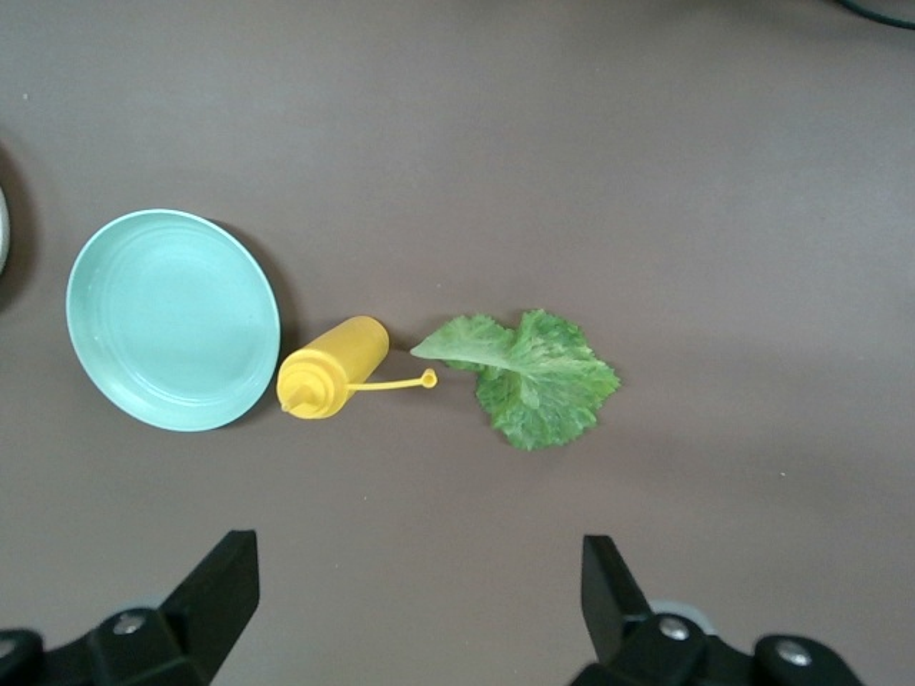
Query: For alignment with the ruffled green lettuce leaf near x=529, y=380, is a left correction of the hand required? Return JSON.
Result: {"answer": false}
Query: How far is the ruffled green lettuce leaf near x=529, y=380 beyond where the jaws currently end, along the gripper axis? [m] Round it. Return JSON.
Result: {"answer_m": 0.30}
